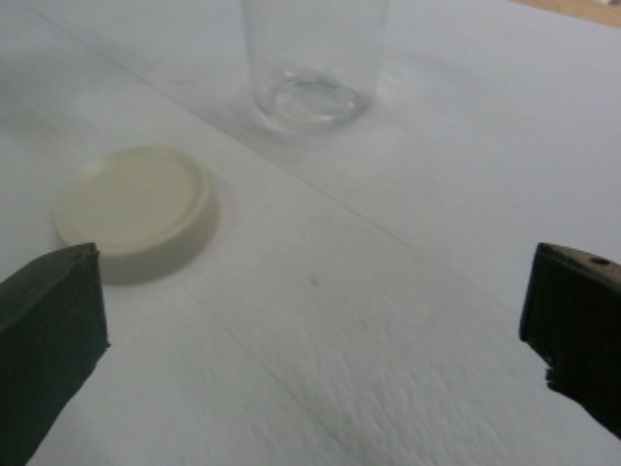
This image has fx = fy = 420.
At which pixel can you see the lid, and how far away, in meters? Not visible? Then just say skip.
(x=134, y=212), 0.209 metres
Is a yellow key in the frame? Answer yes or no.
No
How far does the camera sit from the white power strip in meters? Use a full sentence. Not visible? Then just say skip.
skip
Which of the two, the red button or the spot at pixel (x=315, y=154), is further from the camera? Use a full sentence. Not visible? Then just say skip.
skip
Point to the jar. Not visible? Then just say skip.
(x=313, y=59)
